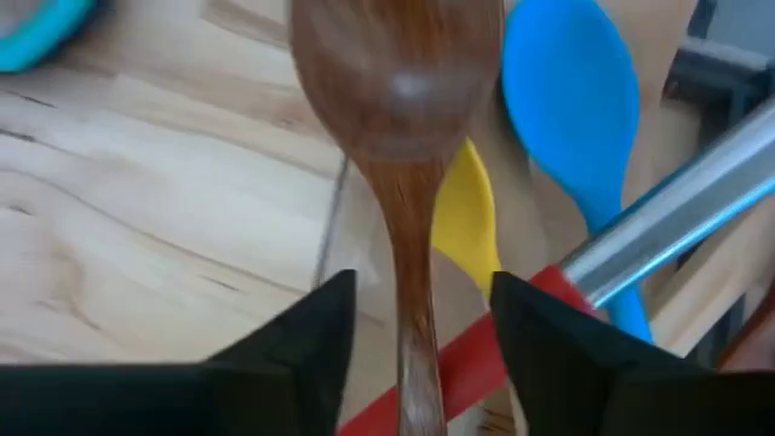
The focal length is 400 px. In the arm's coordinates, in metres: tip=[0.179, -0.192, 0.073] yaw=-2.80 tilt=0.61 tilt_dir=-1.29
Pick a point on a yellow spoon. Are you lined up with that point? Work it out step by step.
Yellow spoon: pixel (466, 224)
Going straight down, the gripper lands at: (423, 288)
Offset right in the picture ≈ 0.015 m
Offset up in the picture ≈ 0.021 m
Picture right, in the arm's axes = (cos(yaw), sin(yaw)) = (cos(-2.80), sin(-2.80)) = (-0.942, -0.335)
Picture up, in the arm's axes = (-sin(yaw), cos(yaw)) = (0.335, -0.942)
Move = offset right × picture right + offset up × picture up = 0.015 × (-0.942, -0.335) + 0.021 × (0.335, -0.942) = (-0.007, -0.025) m
New position = tip + move = (0.179, -0.192) + (-0.007, -0.025) = (0.172, -0.217) m
Length of the move = √((-0.007)² + (-0.025)²) = 0.026 m
Lined up (within 0.02 m)? 0.026 ≥ 0.02, so no
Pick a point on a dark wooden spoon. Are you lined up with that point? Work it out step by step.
Dark wooden spoon: pixel (406, 133)
Going straight down, the gripper lands at: (423, 288)
Offset right in the picture ≈ -0.006 m
Offset up in the picture ≈ 0.043 m
Picture right, in the arm's axes = (cos(yaw), sin(yaw)) = (cos(-2.80), sin(-2.80)) = (-0.942, -0.335)
Picture up, in the arm's axes = (-sin(yaw), cos(yaw)) = (0.335, -0.942)
Move = offset right × picture right + offset up × picture up = -0.006 × (-0.942, -0.335) + 0.043 × (0.335, -0.942) = (0.020, -0.038) m
New position = tip + move = (0.179, -0.192) + (0.020, -0.038) = (0.199, -0.230) m
Length of the move = √(0.020² + (-0.038)²) = 0.043 m
Lined up (within 0.02 m)? 0.043 ≥ 0.02, so no
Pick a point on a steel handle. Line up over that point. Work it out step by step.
Steel handle: pixel (678, 218)
Going straight down, the gripper lands at: (423, 288)
Offset right in the picture ≈ 0.069 m
Offset up in the picture ≈ 0.018 m
Picture right, in the arm's axes = (cos(yaw), sin(yaw)) = (cos(-2.80), sin(-2.80)) = (-0.942, -0.335)
Picture up, in the arm's axes = (-sin(yaw), cos(yaw)) = (0.335, -0.942)
Move = offset right × picture right + offset up × picture up = 0.069 × (-0.942, -0.335) + 0.018 × (0.335, -0.942) = (-0.059, -0.040) m
New position = tip + move = (0.179, -0.192) + (-0.059, -0.040) = (0.120, -0.232) m
Length of the move = √((-0.059)² + (-0.040)²) = 0.071 m
Lined up before the move (within 0.02 m)? 0.071 ≥ 0.02, so no
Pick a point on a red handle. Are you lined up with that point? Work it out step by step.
Red handle: pixel (466, 351)
Going straight down, the gripper lands at: (423, 288)
Offset right in the picture ≈ 0.015 m
Offset up in the picture ≈ -0.019 m
Picture right, in the arm's axes = (cos(yaw), sin(yaw)) = (cos(-2.80), sin(-2.80)) = (-0.942, -0.335)
Picture up, in the arm's axes = (-sin(yaw), cos(yaw)) = (0.335, -0.942)
Move = offset right × picture right + offset up × picture up = 0.015 × (-0.942, -0.335) + (-0.019) × (0.335, -0.942) = (-0.020, 0.013) m
New position = tip + move = (0.179, -0.192) + (-0.020, 0.013) = (0.159, -0.179) m
Length of the move = √((-0.020)² + 0.013²) = 0.024 m
Lined up (within 0.02 m)? 0.024 ≥ 0.02, so no
